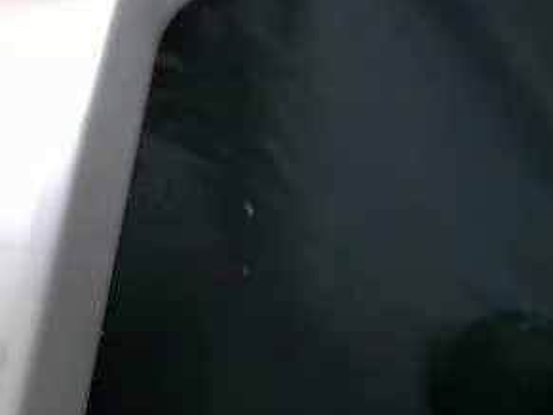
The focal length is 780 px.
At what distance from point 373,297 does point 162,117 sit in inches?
1.95

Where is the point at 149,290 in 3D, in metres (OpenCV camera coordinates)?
(-0.019, 0.013, 0.116)

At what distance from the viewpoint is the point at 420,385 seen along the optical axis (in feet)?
0.351

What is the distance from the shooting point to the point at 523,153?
13.1 cm

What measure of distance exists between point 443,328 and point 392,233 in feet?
0.055

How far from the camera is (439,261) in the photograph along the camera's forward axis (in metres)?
0.118

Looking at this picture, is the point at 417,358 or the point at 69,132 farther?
the point at 417,358

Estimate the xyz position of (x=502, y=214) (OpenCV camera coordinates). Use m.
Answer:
(0.034, 0.001, 0.123)

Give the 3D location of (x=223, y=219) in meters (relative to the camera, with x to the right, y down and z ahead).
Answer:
(-0.008, 0.002, 0.123)

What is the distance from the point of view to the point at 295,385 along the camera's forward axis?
0.347ft

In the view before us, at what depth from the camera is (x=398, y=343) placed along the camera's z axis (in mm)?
110

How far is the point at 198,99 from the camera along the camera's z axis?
0.138 meters

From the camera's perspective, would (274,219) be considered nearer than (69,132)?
No

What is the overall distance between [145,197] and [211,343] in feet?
0.100

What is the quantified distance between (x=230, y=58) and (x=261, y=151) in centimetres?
2.2

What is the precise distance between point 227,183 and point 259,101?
0.059 ft

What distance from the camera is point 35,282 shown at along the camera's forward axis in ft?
0.238

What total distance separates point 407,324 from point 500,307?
0.044 ft

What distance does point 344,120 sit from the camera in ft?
0.441

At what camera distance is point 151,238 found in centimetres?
12.3
